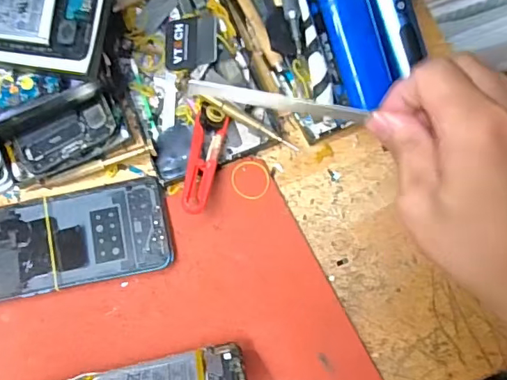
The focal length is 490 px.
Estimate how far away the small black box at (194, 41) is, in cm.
37.6
